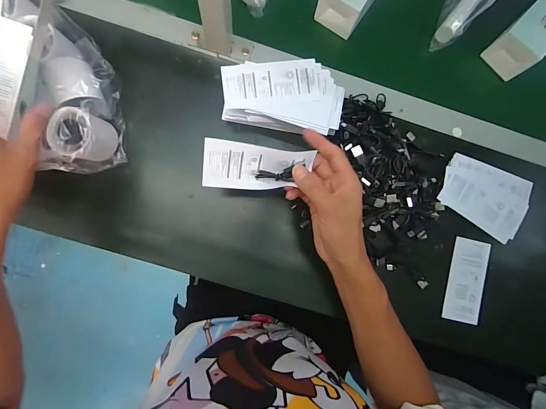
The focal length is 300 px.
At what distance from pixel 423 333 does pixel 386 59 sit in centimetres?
52.5

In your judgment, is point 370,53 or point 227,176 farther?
point 370,53

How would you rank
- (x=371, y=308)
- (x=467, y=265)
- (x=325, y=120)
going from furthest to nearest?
(x=467, y=265), (x=325, y=120), (x=371, y=308)

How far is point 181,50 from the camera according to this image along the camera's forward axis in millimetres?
425

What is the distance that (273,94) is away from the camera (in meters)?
0.37

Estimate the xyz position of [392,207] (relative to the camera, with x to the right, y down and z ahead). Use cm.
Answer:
(16.0, 0.4, 39.8)

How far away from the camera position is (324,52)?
0.48 meters

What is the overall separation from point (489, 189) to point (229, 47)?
42.0 centimetres

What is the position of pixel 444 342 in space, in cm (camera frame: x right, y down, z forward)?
(30.0, 24.1, 52.0)

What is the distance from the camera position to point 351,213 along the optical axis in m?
0.30

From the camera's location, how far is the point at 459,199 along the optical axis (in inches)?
16.60

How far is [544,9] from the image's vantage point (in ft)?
1.35

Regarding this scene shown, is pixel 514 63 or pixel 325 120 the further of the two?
pixel 514 63

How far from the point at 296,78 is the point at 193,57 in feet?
0.53

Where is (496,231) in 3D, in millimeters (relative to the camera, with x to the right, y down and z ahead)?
(315, 38, 419)

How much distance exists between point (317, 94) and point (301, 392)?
334 mm

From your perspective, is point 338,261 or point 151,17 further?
point 151,17

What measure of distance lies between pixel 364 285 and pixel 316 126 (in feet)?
0.66

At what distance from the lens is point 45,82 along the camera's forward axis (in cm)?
36.0

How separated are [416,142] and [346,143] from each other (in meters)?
0.12

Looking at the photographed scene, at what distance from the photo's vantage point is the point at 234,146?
0.999 ft

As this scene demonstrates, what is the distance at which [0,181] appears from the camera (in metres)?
0.24

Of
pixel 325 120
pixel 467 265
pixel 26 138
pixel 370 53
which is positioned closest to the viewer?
pixel 26 138
